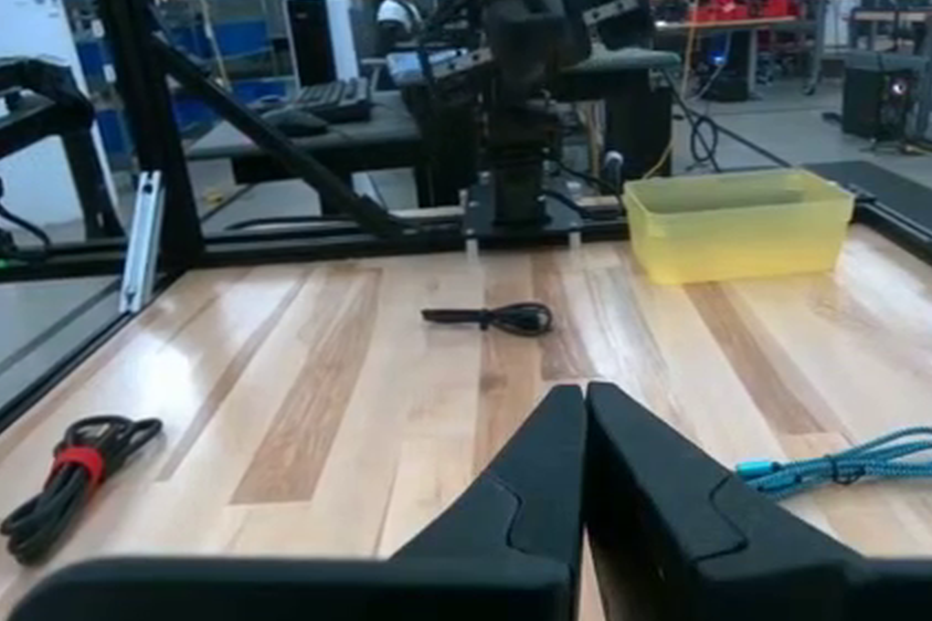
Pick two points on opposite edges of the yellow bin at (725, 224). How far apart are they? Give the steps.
Physical size ≈ 19.0 cm
Edges: (630, 234), (848, 216)
Size in the image = √((848 - 630)² + (234 - 216)²) = 219 px
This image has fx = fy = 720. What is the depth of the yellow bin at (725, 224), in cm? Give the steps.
Depth = focal length · physical size / size in the image = 720 · 19.0 / 219 = 62.5 cm
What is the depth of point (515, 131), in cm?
71.1
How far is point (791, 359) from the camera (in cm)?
50.1
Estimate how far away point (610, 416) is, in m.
0.092
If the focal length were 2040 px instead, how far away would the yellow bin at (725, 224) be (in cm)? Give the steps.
Depth = focal length · physical size / size in the image = 2040 · 19.0 / 219 = 177.0 cm
